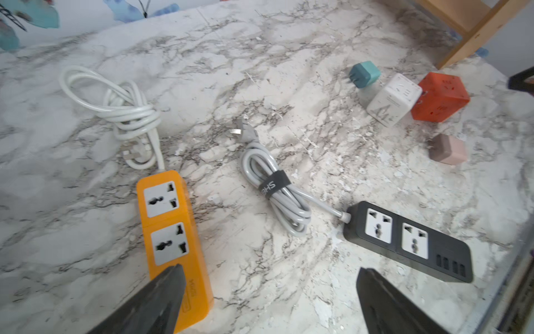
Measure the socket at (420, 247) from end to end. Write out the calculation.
True size ≈ 16.3 cm
Opposite edges: (351, 218), (472, 269)
Size in the image = √((472 − 351)² + (269 − 218)²) = 131 px
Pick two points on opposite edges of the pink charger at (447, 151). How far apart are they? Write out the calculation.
True size ≈ 4.6 cm
Opposite edges: (445, 163), (452, 136)
Size in the image = √((452 − 445)² + (163 − 136)²) = 28 px
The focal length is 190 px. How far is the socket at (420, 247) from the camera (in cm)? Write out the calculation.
Depth = focal length × true size / size in the image = 190 × 16.3 / 131 = 23.6 cm
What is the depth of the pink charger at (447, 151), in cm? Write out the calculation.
Depth = focal length × true size / size in the image = 190 × 4.6 / 28 = 31.2 cm
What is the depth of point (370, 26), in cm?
48.2
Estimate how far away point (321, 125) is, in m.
0.337
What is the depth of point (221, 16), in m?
0.422
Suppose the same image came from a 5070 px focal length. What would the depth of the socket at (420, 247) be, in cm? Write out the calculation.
Depth = focal length × true size / size in the image = 5070 × 16.3 / 131 = 630.8 cm
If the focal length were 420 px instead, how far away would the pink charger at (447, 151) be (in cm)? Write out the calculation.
Depth = focal length × true size / size in the image = 420 × 4.6 / 28 = 69.0 cm
